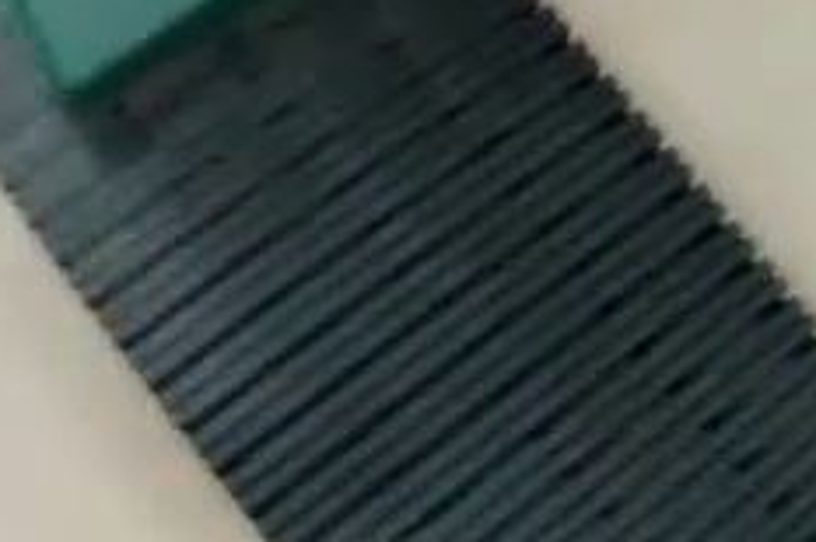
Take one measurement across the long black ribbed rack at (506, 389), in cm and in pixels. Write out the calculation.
True size ≈ 17.5 cm
Edges: (212, 462), (629, 104)
Apparent size = sqrt((629 - 212)^2 + (462 - 104)^2) = 550 px
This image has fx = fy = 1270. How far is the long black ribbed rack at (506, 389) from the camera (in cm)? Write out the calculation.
Depth = focal length * true size / apparent size = 1270 * 17.5 / 550 = 40.4 cm
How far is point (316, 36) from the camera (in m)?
0.39
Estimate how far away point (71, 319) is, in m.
0.37
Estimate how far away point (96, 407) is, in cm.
36.6
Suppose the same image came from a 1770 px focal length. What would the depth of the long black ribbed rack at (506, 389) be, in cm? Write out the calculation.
Depth = focal length * true size / apparent size = 1770 * 17.5 / 550 = 56.3 cm
